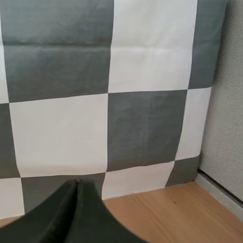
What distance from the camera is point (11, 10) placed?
0.295m

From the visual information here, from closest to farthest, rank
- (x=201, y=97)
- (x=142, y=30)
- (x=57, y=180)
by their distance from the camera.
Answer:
(x=142, y=30)
(x=57, y=180)
(x=201, y=97)

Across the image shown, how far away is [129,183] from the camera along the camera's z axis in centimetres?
50.3

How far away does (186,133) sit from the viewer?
1.621 feet

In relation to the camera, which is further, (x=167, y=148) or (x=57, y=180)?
(x=167, y=148)

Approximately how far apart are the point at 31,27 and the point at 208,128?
39.5cm

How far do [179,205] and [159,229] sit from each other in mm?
89

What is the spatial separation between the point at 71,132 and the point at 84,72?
10.4 centimetres

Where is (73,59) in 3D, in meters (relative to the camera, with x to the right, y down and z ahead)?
(-0.070, -0.091, 0.340)

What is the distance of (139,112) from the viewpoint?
43.0 centimetres

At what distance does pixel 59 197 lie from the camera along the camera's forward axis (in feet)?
0.288

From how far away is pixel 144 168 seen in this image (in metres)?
0.494

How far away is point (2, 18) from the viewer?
29.3 cm

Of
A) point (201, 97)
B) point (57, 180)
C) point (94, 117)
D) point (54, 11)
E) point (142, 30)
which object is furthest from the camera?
point (201, 97)

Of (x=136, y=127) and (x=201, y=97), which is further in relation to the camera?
(x=201, y=97)

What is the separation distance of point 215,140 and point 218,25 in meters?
0.226

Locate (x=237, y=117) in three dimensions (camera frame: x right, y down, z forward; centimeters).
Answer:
(21.5, -0.7, 44.5)

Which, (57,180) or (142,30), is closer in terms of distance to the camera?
(142,30)

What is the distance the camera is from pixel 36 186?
1.390ft

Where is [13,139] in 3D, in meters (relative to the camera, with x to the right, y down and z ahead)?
(-0.169, 0.028, 0.354)

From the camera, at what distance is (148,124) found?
44.7cm

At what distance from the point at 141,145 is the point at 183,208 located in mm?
168

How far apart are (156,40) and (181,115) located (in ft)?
0.521
